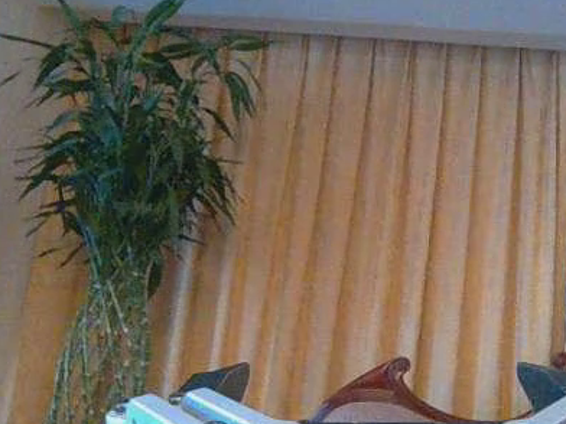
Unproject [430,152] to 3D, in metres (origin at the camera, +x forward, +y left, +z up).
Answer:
(2.588, -0.686, 0.278)

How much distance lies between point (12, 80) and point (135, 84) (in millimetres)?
731

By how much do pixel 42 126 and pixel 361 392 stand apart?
189.2 cm

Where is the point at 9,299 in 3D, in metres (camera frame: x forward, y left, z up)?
(2.716, 1.225, -0.399)

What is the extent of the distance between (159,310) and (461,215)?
4.763 ft

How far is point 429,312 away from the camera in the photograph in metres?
2.463

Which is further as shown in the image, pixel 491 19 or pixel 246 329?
pixel 246 329

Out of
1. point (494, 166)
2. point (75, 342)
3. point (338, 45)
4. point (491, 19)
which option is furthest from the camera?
point (338, 45)

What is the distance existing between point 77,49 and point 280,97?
91.9 cm

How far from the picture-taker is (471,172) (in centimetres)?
252.6

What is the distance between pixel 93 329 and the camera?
207.4 centimetres

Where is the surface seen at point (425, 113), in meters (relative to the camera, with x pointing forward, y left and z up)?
(2.631, -0.668, 0.464)

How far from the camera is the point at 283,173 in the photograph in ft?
8.919

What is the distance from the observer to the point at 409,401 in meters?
1.901

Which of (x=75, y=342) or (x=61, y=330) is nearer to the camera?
(x=75, y=342)

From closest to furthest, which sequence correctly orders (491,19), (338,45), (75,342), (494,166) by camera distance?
(75,342)
(491,19)
(494,166)
(338,45)

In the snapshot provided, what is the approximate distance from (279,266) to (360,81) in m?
0.960

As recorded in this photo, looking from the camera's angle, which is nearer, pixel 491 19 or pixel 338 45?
pixel 491 19

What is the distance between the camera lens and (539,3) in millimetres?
2098

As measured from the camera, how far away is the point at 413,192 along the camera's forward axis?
256.5cm

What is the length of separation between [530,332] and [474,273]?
35.1cm

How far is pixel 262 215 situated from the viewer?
8.868ft

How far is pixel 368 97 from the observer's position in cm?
270.9
